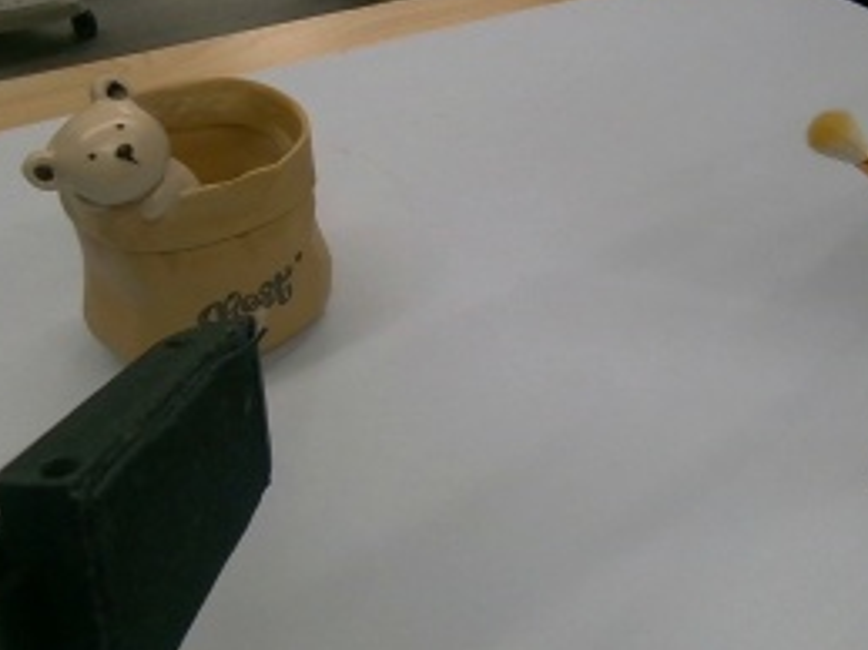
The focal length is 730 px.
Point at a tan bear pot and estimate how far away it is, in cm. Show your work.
Location: (226, 259)
Edges: (78, 240), (313, 203)
Size in pixels = sqrt((313 - 78)**2 + (240 - 203)**2) = 238 px
Actual size ~ 7.1 cm
Depth = focal length * actual size / size in pixels = 730 * 7.1 / 238 = 21.8 cm
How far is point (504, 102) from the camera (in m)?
0.411
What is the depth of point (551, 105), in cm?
41.3
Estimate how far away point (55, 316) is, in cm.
27.0
